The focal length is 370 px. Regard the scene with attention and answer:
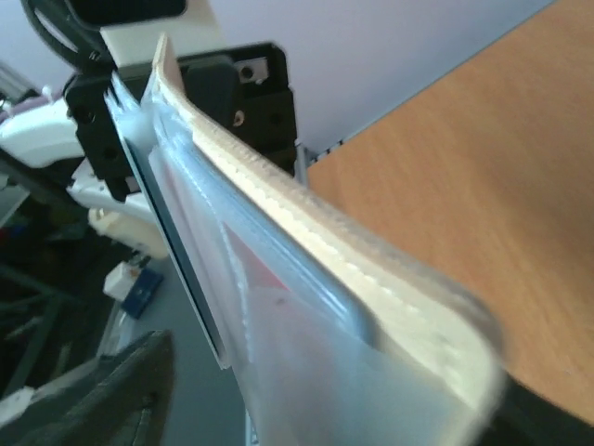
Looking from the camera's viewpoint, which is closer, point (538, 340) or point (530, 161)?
point (538, 340)

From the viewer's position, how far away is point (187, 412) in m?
0.517

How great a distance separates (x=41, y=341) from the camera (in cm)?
308.3

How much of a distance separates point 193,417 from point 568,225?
50.7 cm

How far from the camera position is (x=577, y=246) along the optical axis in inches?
12.65

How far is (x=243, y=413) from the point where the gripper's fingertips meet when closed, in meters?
0.415

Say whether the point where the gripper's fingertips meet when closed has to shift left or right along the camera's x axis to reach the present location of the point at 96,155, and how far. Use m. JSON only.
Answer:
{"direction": "left", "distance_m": 0.092}

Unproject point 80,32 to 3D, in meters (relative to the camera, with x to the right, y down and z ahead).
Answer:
(-0.121, -0.106, 0.204)

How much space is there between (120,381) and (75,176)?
45.2 cm

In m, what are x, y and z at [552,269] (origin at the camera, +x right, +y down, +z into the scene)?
(0.231, 0.044, 0.324)

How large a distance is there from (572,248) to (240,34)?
544 millimetres

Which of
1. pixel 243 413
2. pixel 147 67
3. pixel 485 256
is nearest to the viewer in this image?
pixel 147 67

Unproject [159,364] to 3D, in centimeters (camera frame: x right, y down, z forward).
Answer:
(-3.2, 3.4, 8.6)

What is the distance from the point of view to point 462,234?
401 millimetres

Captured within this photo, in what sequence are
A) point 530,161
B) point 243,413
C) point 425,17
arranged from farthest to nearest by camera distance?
1. point 425,17
2. point 243,413
3. point 530,161

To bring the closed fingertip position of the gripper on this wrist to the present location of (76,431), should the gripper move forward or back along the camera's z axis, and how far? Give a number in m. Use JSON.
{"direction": "back", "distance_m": 0.040}

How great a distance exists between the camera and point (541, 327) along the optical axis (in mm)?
304

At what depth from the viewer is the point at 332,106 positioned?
2.280ft

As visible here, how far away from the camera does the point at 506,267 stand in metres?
0.351

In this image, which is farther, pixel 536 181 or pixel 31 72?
pixel 31 72

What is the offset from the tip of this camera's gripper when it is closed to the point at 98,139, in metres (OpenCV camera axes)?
(-0.088, -0.070, 0.067)

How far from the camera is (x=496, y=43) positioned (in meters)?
0.547

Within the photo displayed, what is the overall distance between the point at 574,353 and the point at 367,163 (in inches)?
14.62

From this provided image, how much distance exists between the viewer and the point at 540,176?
38.1cm

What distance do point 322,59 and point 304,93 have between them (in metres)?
0.067

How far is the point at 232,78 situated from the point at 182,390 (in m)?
0.530
